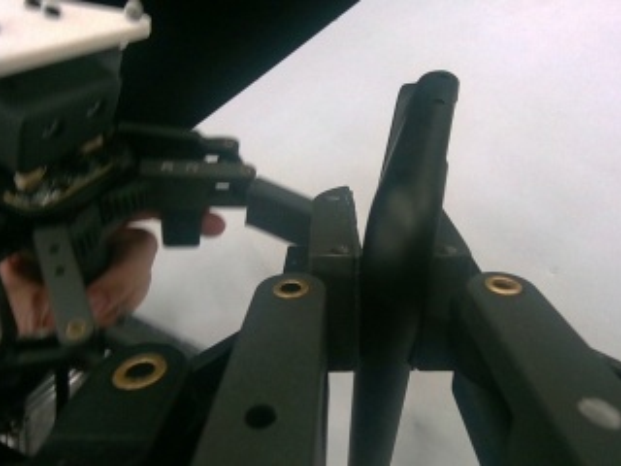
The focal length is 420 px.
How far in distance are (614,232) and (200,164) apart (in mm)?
222

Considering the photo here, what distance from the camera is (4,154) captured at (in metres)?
0.14

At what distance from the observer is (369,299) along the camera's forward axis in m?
0.08

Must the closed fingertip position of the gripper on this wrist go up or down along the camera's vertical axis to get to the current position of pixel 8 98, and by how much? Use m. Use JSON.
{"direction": "up", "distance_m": 0.048}

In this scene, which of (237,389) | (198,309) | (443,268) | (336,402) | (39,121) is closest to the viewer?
(237,389)

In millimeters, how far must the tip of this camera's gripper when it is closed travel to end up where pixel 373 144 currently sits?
256

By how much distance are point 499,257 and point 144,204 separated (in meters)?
0.20

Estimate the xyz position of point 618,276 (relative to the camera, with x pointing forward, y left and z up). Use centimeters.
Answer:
(20.8, -16.1, -2.3)

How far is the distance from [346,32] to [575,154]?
0.32 metres

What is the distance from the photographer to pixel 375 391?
3.50 inches

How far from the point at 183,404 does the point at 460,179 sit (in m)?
0.27

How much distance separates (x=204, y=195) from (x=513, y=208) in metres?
0.19

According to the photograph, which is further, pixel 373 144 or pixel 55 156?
pixel 373 144

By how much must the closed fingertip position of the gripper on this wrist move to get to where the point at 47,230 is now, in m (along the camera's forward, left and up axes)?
(0.038, 0.106, 0.007)

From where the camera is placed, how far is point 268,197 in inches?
7.29

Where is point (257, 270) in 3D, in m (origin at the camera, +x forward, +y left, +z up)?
(0.325, 0.040, -0.029)

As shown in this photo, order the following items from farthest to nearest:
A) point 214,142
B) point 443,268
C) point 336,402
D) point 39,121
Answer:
point 336,402
point 214,142
point 39,121
point 443,268

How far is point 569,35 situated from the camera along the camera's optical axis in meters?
0.33

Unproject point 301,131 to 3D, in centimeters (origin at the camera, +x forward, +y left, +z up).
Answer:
(40.7, 0.8, 9.8)

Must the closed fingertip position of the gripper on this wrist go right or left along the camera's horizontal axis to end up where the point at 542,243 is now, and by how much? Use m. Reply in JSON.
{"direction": "right", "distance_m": 0.119}

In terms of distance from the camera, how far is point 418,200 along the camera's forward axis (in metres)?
0.07

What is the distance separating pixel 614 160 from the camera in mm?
248

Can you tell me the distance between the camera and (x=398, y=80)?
15.36 inches

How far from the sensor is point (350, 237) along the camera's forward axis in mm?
86

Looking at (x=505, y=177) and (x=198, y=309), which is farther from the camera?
(x=198, y=309)

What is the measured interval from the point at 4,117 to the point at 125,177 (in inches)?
1.86

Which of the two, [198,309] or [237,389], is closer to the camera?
[237,389]
